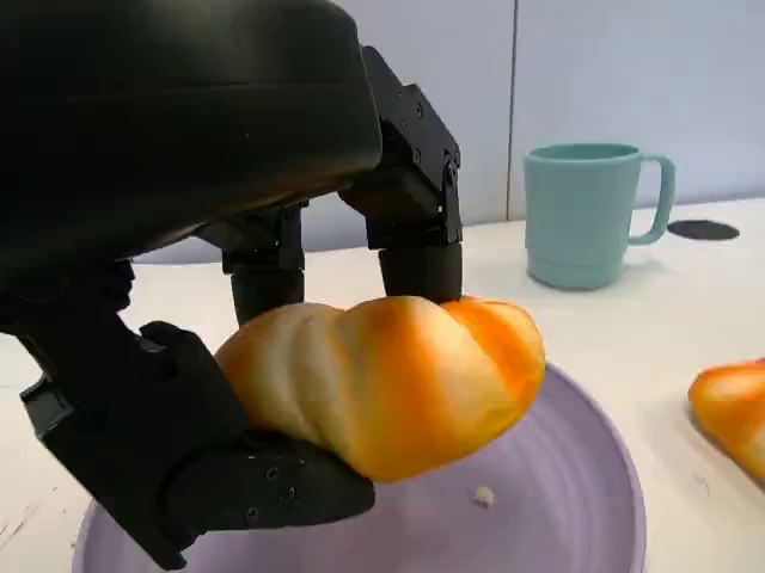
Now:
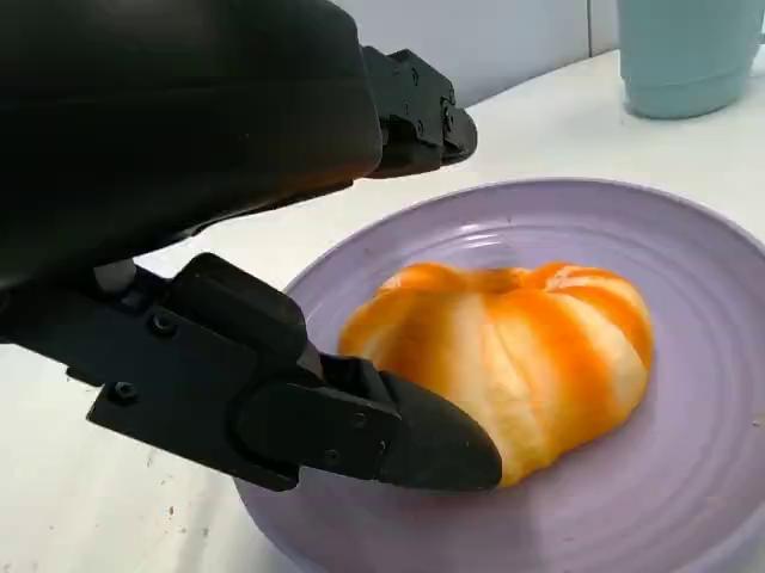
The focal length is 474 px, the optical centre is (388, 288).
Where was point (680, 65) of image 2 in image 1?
[570, 247]
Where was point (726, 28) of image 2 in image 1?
[603, 227]
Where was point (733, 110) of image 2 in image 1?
[609, 290]
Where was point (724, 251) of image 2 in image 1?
[582, 414]
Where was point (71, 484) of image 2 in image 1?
out of view
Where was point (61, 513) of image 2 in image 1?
out of view
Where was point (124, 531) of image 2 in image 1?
out of view
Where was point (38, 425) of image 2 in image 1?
out of view
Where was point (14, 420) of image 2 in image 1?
out of view
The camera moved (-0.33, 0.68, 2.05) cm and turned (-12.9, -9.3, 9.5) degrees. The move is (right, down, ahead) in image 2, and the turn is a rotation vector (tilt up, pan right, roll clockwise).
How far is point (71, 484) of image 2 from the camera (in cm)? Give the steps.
Match in image 1: out of view, so can't triangulate
Estimated depth ≈ 21.5 cm
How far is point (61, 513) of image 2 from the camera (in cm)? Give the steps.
Match in image 1: out of view, so can't triangulate
Estimated depth ≈ 20.2 cm
